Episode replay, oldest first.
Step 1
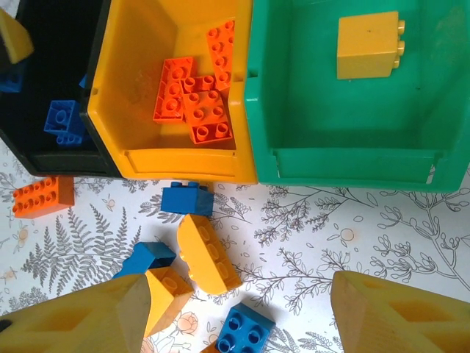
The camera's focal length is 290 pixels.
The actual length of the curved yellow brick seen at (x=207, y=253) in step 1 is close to 61 mm.
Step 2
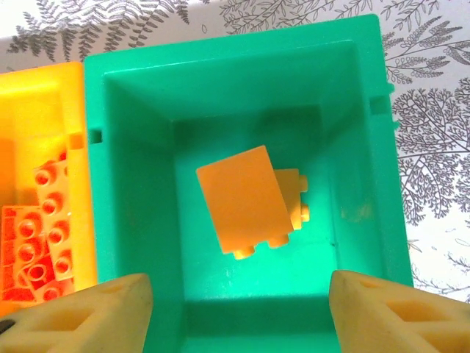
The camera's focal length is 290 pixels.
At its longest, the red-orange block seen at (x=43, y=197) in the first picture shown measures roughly 66 mm.
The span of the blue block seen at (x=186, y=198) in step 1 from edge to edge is 26 mm.
